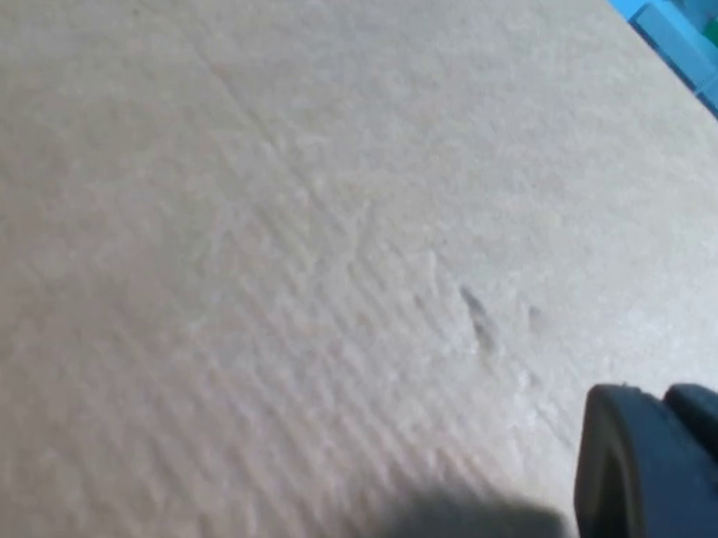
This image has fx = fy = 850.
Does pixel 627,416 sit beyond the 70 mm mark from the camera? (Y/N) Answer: Y
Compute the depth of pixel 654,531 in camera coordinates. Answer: 81 mm
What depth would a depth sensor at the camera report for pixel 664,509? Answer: 84 mm
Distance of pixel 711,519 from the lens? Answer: 83 mm
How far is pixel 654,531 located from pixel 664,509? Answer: 5 mm
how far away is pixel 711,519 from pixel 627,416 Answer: 23 mm
